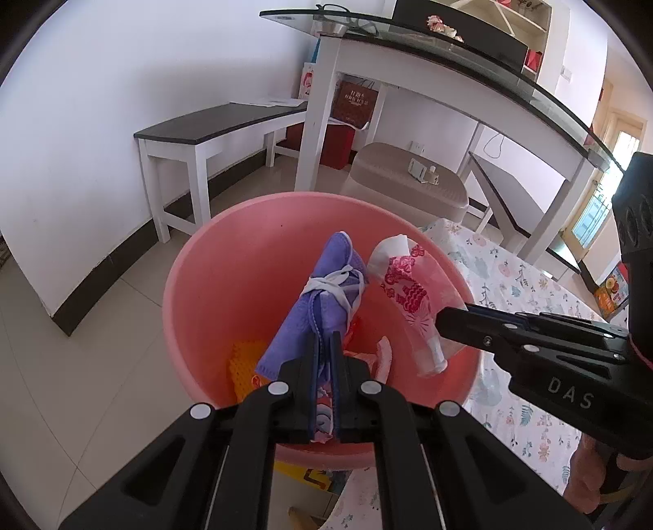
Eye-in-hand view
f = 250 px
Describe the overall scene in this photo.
A black gripper reaches over a pink tub holding a rolled purple cloth tied with a white string and other items. Behind it is a dining area with a glass-topped white table, benches and a stool on a tiled floor. Someone's hand and floral-patterned fabric can be seen on the right.
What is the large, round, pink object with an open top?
It is a plastic tub.
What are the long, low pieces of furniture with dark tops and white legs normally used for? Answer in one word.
Sitting
What depth would a depth sensor at the camera report for the pink bucket @ x=192, y=285? [centimeters]
15.8 centimeters.
